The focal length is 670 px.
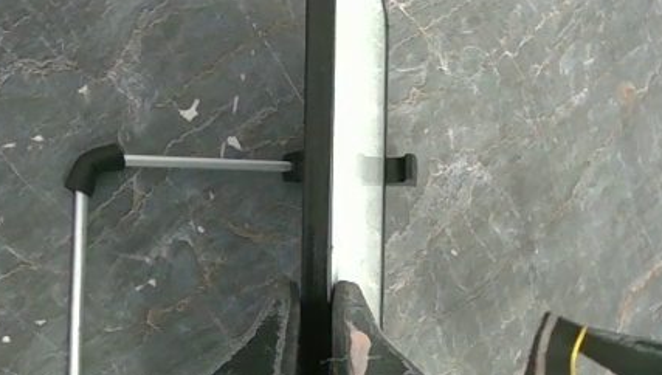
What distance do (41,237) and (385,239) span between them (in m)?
0.172

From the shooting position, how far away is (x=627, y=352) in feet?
0.932

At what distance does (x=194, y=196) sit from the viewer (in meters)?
0.294

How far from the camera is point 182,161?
289 millimetres

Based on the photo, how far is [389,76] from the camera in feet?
1.184

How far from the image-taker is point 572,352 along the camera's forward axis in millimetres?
289

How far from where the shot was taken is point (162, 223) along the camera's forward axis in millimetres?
286

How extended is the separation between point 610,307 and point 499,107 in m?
0.193

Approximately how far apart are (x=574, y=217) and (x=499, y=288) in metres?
0.089

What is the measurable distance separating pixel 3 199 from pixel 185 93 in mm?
85

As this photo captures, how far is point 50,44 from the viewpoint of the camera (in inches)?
10.12

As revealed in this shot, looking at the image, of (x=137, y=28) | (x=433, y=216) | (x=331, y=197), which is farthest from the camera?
(x=433, y=216)

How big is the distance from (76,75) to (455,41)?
8.51 inches

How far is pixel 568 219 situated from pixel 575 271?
1.55 inches

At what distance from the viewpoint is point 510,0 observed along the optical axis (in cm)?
41.9

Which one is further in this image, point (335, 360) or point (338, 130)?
point (338, 130)

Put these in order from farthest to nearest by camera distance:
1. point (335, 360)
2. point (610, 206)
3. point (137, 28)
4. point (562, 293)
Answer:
point (610, 206)
point (562, 293)
point (137, 28)
point (335, 360)

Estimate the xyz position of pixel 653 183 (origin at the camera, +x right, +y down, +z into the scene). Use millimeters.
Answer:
(256, -3, 532)

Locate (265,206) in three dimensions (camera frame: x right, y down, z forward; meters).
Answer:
(-0.031, 0.009, 0.317)

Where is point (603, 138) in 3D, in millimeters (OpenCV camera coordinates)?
(197, -35, 487)

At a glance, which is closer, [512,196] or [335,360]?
[335,360]

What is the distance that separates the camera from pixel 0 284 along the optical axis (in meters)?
0.248

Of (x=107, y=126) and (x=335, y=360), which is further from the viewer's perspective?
(x=107, y=126)
